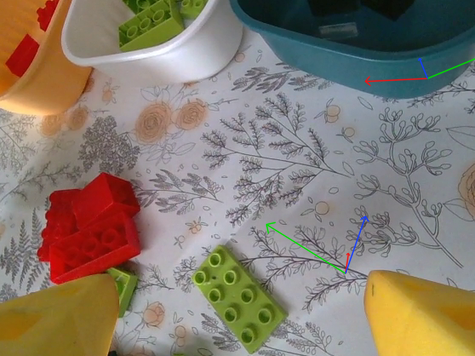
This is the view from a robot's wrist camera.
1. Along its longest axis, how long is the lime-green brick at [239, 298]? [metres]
0.064m
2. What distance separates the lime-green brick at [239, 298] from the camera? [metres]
0.207m
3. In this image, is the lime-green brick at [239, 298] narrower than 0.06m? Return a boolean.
true
